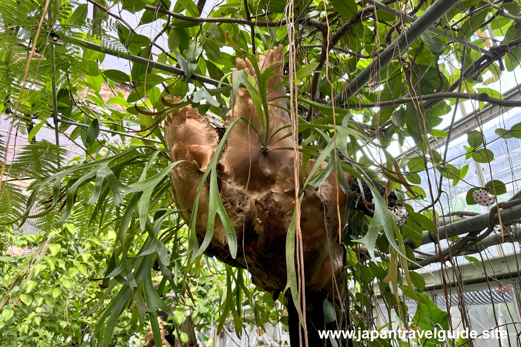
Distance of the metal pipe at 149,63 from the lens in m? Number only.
2.17
